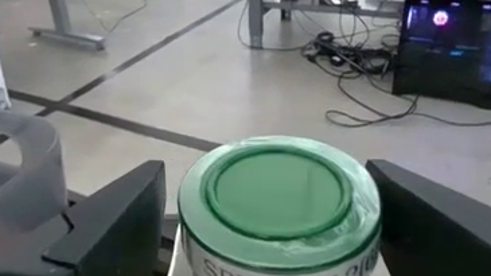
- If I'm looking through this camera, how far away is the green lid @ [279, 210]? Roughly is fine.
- approx. 86 millimetres
